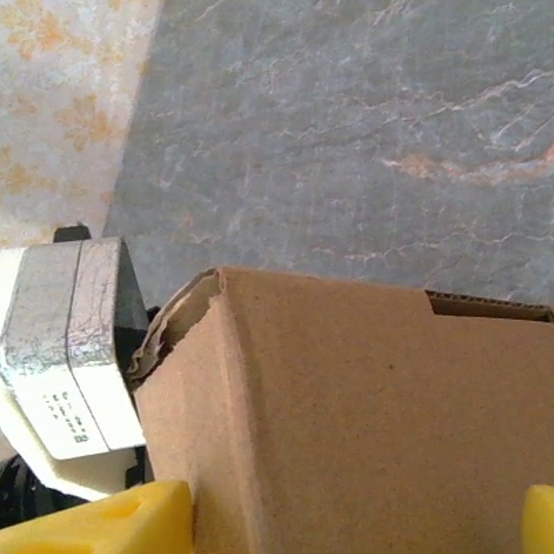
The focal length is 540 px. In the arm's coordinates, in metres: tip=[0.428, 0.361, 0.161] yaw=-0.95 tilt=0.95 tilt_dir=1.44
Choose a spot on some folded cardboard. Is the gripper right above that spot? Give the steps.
Folded cardboard: pixel (409, 436)
Going straight down, the gripper lands at: (361, 509)
Error right in the image ~ 0.001 m
Error up in the image ~ 0.012 m
Image right, in the arm's axes = (cos(yaw), sin(yaw)) = (cos(-0.95), sin(-0.95)) = (0.582, -0.813)
Image up, in the arm's axes = (-sin(yaw), cos(yaw)) = (0.813, 0.582)
Move = error right * image right + error up * image up = 0.001 * (0.582, -0.813) + 0.012 * (0.813, 0.582) = (0.010, 0.006) m
New position = tip + move = (0.428, 0.361) + (0.010, 0.006) = (0.438, 0.367) m
Distance to move = sqrt(0.010**2 + 0.006**2) = 0.012 m
Lined up (within 0.02 m)? 0.012 < 0.02, so yes
